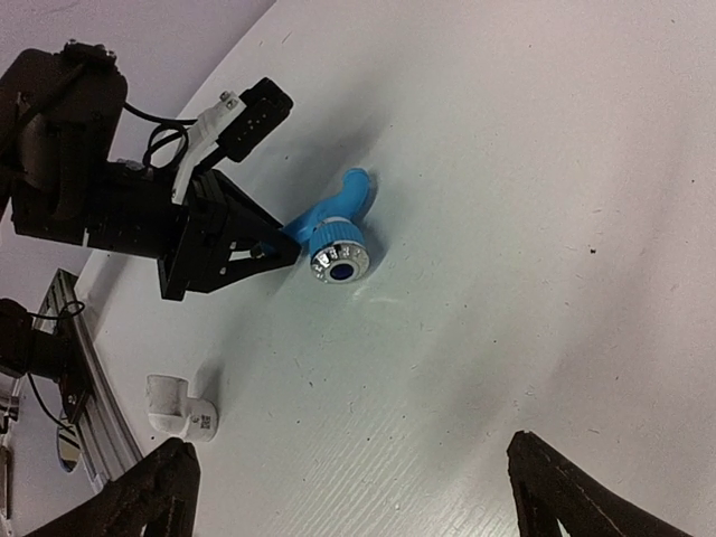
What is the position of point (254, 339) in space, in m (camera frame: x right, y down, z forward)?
(-0.076, 0.056, 0.298)

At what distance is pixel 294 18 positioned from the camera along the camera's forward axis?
1.681 feet

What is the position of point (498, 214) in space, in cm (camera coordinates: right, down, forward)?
(9.7, -3.6, 23.7)

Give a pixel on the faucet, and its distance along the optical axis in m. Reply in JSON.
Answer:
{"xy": [336, 229], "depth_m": 0.252}

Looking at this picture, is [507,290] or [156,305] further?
[156,305]

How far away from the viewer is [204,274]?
23.8cm

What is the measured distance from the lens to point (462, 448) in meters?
0.194

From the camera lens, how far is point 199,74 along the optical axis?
58.2 cm

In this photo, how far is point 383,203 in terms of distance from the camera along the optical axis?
28.6cm

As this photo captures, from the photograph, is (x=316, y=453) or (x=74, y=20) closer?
(x=316, y=453)

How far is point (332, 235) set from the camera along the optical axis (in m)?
0.248

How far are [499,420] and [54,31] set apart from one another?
28.04 inches

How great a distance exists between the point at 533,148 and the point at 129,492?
0.923 ft

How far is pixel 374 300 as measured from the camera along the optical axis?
259mm

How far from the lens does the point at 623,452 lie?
0.489ft

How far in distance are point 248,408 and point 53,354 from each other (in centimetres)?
34.6

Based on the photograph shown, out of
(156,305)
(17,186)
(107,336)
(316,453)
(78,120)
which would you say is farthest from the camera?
(107,336)

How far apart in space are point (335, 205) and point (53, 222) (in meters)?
0.194
